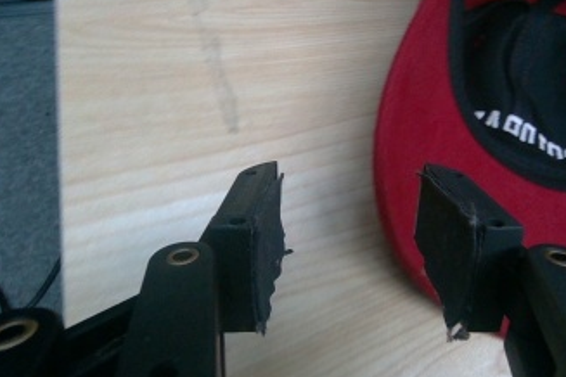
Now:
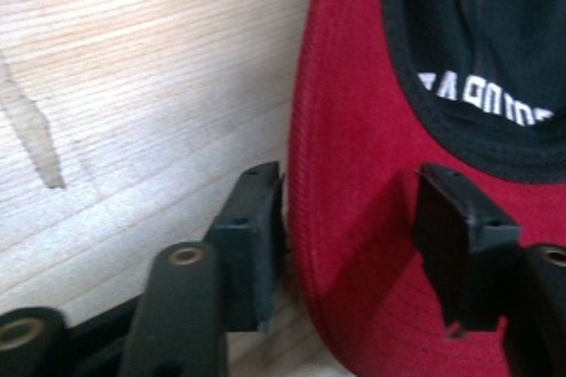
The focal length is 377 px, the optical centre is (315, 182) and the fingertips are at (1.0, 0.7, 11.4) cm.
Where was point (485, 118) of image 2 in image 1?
[520, 144]
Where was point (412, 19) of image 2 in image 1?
[471, 74]
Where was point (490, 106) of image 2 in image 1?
[525, 138]
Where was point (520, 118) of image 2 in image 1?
[551, 153]
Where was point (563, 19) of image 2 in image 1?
out of view
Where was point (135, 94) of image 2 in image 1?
[285, 93]
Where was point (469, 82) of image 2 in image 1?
[509, 119]
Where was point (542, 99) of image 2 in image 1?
out of view
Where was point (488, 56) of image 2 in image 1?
[526, 104]
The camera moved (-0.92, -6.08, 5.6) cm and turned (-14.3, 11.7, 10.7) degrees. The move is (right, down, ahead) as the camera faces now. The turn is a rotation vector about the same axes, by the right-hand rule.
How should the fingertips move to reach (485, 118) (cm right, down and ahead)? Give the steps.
In image 1: (520, 144)
Lens distortion: small
With the camera's turn undone = (520, 144) rotated by (14.3, -11.7, -10.7) degrees = (420, 21)
Shift in y = 21 - 118 = -97 px
Pixels from centre = 21 - 182 = -161 px
Depth = (focal length · move down - pixels from centre · move ahead) / shift = (377 · (-6.08) - (-161) · 5.6) / (-97) = (-2292.16 - (-901.6)) / (-97) = -1390.56 / (-97) = 14.3 cm
Right of the camera = (x - centre x) · depth / focal length = (485 - 315) · 14.3 / 377 = 6.4 cm
Down from the camera = (y - centre y) · depth / focal length = (118 - 182) · 14.3 / 377 = -2.4 cm
Offset = (right, down, depth) - fingertips = (6.4, -2.4, 14.3) - (1.0, 0.7, 11.4) = (5.4, -3.1, 2.9) cm
Between the fingers? no
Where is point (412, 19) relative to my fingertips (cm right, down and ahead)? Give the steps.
In image 1: (471, 74)
Lens distortion: small
With the camera's turn undone = (471, 74) rotated by (14.3, -11.7, -10.7) degrees = (367, -50)
Shift in y = -50 - 19 = -69 px
Pixels from centre = -50 - 182 = -232 px
Depth = (focal length · move down - pixels from centre · move ahead) / shift = (377 · (-6.08) - (-232) · 5.6) / (-69) = (-2292.16 - (-1299.2)) / (-69) = -992.96 / (-69) = 14.4 cm
Right of the camera = (x - centre x) · depth / focal length = (412 - 315) · 14.4 / 377 = 3.7 cm
Down from the camera = (y - centre y) · depth / focal length = (19 - 182) · 14.4 / 377 = -6.2 cm
Offset = (right, down, depth) - fingertips = (3.7, -6.2, 14.4) - (1.0, 0.7, 11.4) = (2.7, -6.9, 3.0) cm
Between the fingers? no
